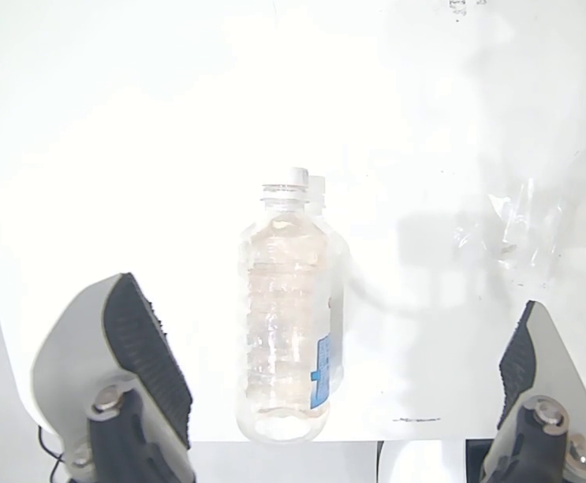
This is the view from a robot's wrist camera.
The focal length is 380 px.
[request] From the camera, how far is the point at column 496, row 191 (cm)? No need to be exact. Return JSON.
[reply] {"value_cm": 26}
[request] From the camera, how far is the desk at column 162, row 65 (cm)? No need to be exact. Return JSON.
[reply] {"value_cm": 30}
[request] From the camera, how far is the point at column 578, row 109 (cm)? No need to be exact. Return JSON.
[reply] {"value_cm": 24}
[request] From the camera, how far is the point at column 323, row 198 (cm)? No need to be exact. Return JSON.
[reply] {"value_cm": 28}
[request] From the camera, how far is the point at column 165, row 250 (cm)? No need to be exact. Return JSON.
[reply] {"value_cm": 31}
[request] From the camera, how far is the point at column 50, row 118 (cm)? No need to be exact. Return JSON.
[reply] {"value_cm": 32}
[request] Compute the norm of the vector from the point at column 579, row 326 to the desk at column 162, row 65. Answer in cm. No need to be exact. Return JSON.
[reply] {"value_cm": 36}
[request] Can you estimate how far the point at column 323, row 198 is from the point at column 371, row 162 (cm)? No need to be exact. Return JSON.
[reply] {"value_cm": 4}
